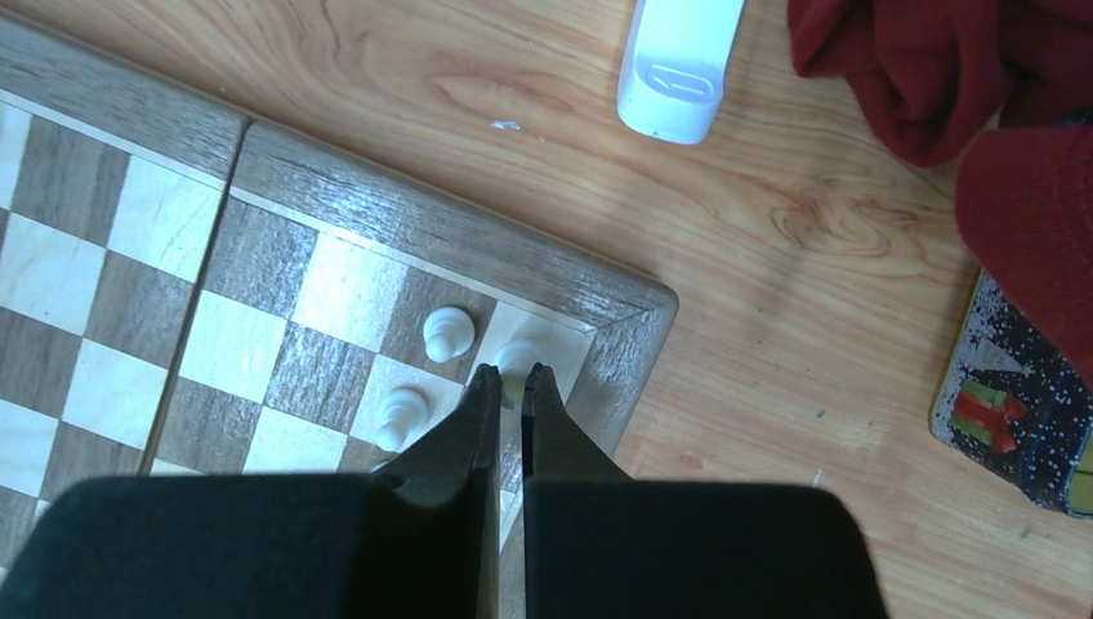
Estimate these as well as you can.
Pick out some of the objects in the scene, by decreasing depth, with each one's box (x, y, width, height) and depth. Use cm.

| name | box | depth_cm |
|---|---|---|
| black patterned box | [932, 273, 161, 244] | 17.9 |
| wooden chessboard | [0, 19, 678, 551] | 17.1 |
| white plastic device | [617, 0, 127, 144] | 16.5 |
| dark red cloth | [788, 0, 305, 166] | 15.6 |
| dark red cloth | [955, 126, 138, 260] | 9.1 |

